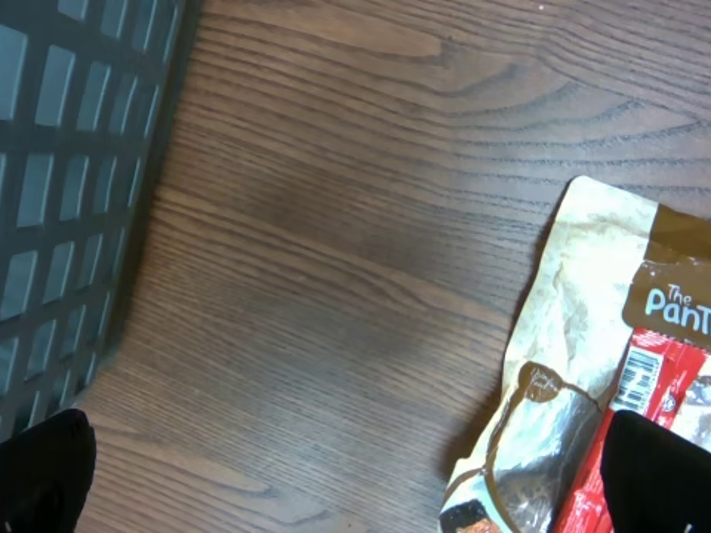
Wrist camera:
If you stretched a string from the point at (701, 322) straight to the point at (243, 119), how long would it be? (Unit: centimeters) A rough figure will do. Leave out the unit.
26
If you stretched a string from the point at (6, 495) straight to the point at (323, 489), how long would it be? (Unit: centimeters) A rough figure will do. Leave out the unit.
26
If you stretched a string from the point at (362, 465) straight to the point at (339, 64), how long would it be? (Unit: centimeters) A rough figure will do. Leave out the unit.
24
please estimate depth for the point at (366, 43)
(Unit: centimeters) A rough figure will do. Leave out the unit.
25
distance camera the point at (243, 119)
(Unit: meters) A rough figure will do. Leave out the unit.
0.27
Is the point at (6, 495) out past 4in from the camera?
No
